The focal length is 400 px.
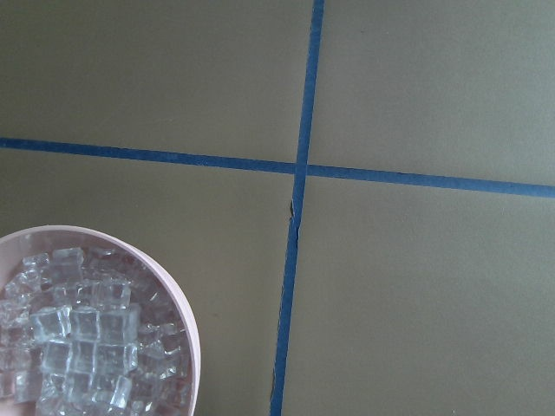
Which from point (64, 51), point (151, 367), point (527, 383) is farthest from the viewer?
point (64, 51)

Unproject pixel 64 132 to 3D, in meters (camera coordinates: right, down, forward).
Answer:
(-0.207, -0.072, 0.388)

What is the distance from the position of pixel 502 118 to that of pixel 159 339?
1.145 feet

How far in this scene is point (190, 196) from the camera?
37.5 centimetres

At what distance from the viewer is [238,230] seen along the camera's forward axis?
0.369 metres

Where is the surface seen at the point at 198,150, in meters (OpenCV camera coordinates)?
(-0.076, -0.053, 0.377)

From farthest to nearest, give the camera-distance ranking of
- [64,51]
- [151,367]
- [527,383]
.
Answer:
1. [64,51]
2. [527,383]
3. [151,367]

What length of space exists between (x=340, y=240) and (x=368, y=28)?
0.652ft

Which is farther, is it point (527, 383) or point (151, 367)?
point (527, 383)

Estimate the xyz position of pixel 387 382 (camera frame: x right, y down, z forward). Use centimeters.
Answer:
(9.5, 15.5, 35.2)

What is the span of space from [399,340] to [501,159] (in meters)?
0.185

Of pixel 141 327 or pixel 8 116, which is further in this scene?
pixel 8 116

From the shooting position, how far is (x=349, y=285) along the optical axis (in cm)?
35.9

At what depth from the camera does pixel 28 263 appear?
322 millimetres

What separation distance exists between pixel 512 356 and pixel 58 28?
523mm

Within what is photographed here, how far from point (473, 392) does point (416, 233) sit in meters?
0.145

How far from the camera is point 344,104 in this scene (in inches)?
14.54

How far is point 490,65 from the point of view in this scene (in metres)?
0.362

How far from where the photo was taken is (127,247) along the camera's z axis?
0.277 m

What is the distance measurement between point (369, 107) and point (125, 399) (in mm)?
319

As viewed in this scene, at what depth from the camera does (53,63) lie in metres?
0.393

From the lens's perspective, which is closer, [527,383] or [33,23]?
[527,383]

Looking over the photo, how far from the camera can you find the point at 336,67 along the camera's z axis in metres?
0.372
